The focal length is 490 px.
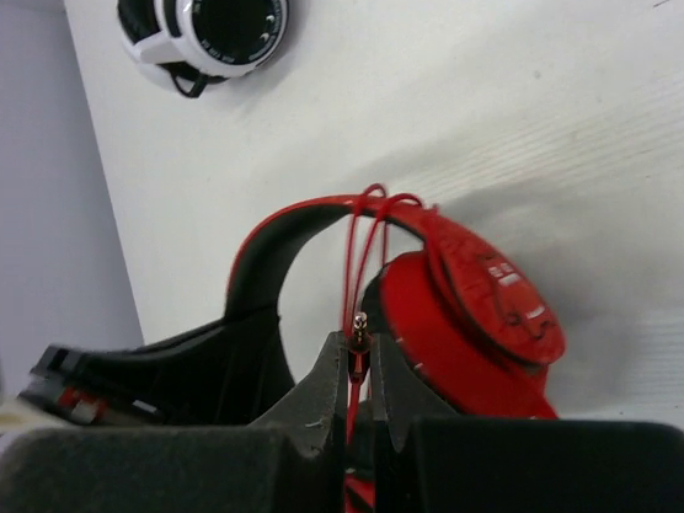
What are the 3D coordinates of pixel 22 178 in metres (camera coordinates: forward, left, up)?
(0.686, 0.443, 0.108)

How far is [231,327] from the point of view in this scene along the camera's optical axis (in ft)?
0.92

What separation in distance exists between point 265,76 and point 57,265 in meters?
0.47

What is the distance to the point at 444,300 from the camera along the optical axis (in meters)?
0.19

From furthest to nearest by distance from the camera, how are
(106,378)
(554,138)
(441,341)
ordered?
(554,138) → (106,378) → (441,341)

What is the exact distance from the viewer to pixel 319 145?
377 mm

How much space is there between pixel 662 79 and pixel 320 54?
0.763 ft

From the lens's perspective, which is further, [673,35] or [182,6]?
[182,6]

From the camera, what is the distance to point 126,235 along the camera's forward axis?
690 mm

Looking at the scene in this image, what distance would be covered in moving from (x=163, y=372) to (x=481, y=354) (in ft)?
0.51

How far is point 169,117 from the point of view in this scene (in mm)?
548

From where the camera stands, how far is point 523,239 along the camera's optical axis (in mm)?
265

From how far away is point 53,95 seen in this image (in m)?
0.73

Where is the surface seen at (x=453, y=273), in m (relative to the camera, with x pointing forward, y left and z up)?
(0.194, -0.045, -0.007)

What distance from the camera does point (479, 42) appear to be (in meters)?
0.27

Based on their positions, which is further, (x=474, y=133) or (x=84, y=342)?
(x=84, y=342)

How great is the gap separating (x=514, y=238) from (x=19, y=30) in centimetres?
78.9

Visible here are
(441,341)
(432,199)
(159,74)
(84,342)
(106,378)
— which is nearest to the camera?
(441,341)

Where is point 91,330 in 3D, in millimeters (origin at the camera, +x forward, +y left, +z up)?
(704, 358, -106)

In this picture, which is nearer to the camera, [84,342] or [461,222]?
[461,222]

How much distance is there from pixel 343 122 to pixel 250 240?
13.4 centimetres

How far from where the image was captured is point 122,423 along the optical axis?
222 millimetres

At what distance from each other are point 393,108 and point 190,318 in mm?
379
